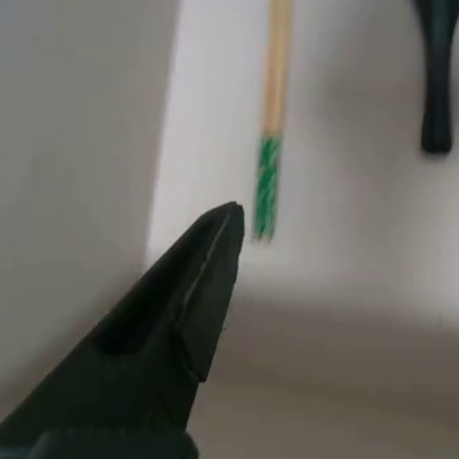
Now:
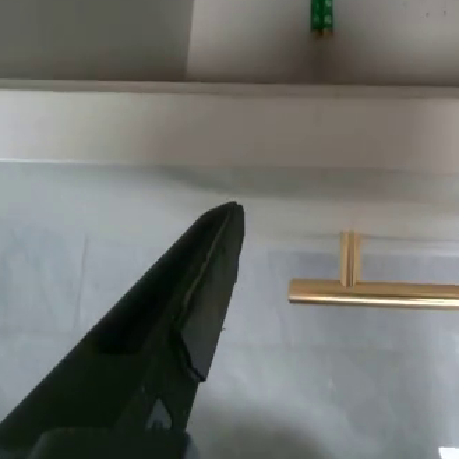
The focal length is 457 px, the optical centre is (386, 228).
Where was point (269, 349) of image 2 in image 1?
hidden
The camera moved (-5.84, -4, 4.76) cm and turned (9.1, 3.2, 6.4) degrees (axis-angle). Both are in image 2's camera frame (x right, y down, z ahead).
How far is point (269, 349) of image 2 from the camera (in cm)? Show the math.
In image 1: hidden, so can't triangulate
Depth by eye ≈ 63.0 cm
